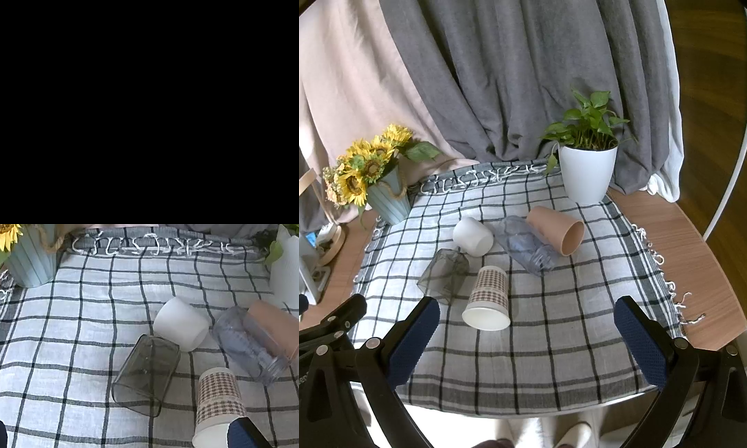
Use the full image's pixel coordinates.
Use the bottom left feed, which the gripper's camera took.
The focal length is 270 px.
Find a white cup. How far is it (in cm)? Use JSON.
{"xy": [183, 323], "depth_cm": 37.4}
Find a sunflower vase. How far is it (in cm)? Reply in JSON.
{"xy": [33, 257], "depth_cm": 47.0}
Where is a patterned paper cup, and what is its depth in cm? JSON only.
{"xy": [219, 409], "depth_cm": 27.6}
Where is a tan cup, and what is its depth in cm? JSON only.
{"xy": [280, 327], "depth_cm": 35.6}
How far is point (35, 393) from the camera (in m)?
0.37
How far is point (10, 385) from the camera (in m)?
0.38
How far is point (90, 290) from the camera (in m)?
0.51
